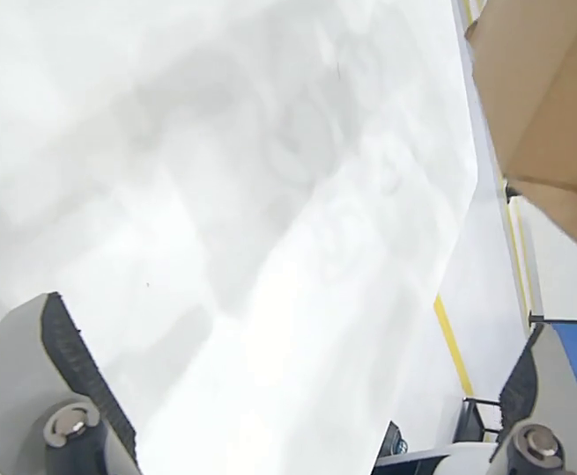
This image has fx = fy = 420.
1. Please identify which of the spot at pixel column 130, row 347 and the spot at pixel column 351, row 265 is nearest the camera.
the spot at pixel column 130, row 347
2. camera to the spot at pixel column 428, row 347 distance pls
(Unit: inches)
around 78.7 in
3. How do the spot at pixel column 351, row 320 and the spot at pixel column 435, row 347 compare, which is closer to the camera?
the spot at pixel column 351, row 320
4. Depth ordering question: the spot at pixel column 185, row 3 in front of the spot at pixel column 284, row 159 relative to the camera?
yes
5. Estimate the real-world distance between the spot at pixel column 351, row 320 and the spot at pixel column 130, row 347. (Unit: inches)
around 8.2 in
